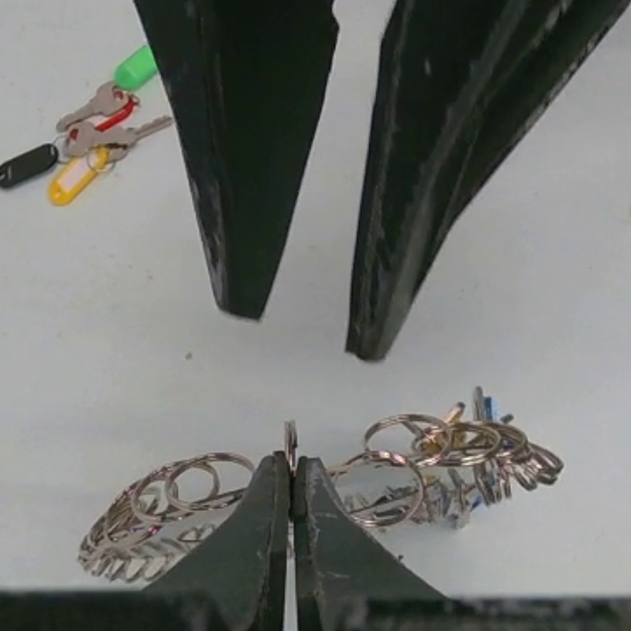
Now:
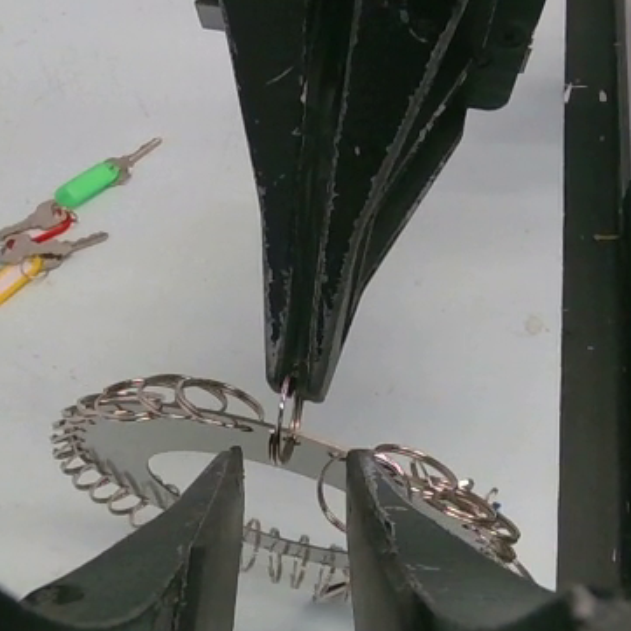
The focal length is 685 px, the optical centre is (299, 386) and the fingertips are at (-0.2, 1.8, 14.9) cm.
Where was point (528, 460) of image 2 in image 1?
[624, 359]
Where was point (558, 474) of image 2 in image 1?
out of view
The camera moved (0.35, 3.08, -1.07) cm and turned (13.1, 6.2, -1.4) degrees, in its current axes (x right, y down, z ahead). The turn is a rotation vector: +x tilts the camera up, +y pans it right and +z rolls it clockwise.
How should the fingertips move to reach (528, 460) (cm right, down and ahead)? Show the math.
Match in image 1: (624, 359)
Lens distortion: small
Corrected for the turn = (624, 359) rotated by (-13.1, -6.2, 1.4) degrees = (541, 522)
Parallax in y = 522 - 460 = 62 px
Pixels from centre = 522 - 386 = 136 px
Depth = (focal length * move down - pixels from centre * move ahead) / parallax = (685 * 3.08 - 136 * (-1.07)) / 62 = (2109.8 - (-145.52)) / 62 = 2255.32 / 62 = 36.4 cm
Right of the camera = (x - centre x) * depth / focal length = (528 - 299) * 36.4 / 685 = 12.2 cm
Down from the camera = (y - centre y) * depth / focal length = (460 - 386) * 36.4 / 685 = 3.9 cm
From the fingertips = (right, down, depth) - fingertips = (12.2, 3.9, 36.4) - (-0.2, 1.8, 14.9) = (12.4, 2.1, 21.5) cm
Would the fingertips close on that exact spot? no
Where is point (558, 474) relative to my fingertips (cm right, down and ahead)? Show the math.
Match in image 1: out of view, so can't triangulate
Depth ~ 35.6 cm
Right of the camera = (x - centre x) * depth / focal length = (558 - 299) * 35.6 / 685 = 13.5 cm
Down from the camera = (y - centre y) * depth / focal length = (474 - 386) * 35.6 / 685 = 4.6 cm
From the fingertips = (right, down, depth) - fingertips = (13.5, 4.6, 35.6) - (-0.2, 1.8, 14.9) = (13.7, 2.8, 20.7) cm
Would the fingertips close on that exact spot? no
